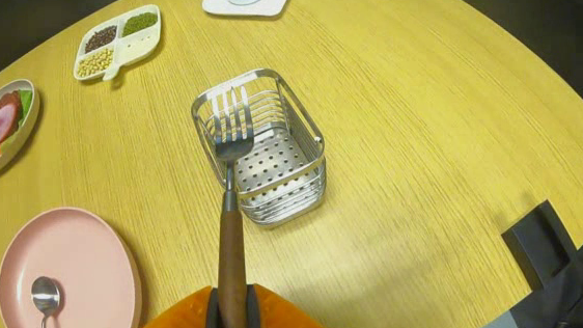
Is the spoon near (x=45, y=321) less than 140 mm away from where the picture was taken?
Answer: no
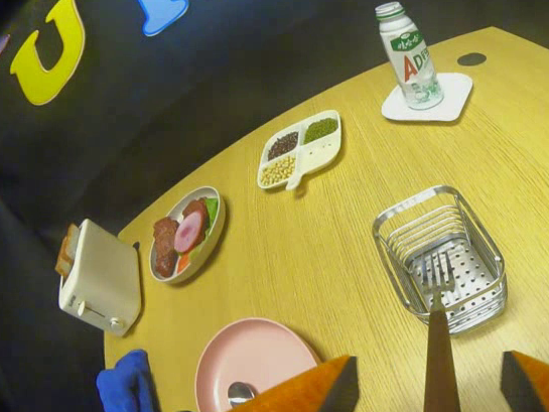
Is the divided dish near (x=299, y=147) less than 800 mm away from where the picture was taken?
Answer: yes
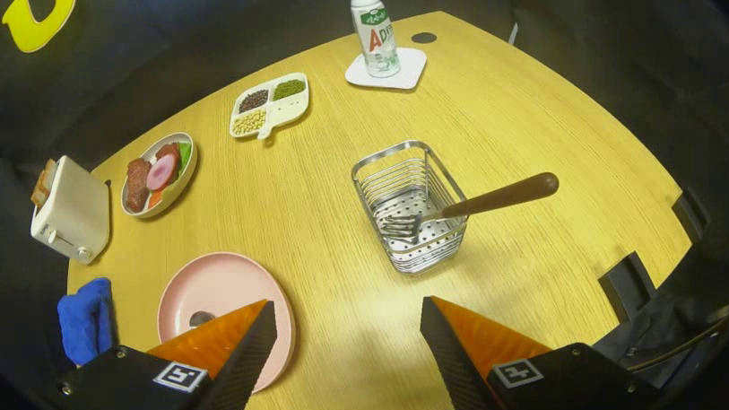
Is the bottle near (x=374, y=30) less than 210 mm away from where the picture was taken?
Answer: no
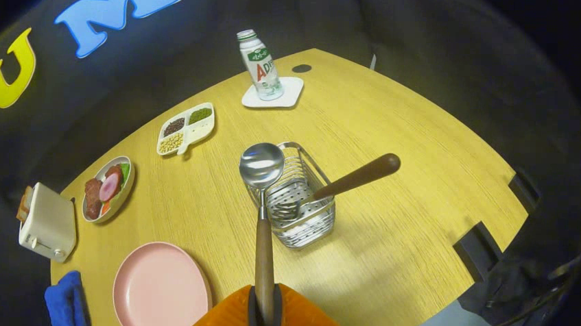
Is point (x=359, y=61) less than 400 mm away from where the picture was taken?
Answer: no
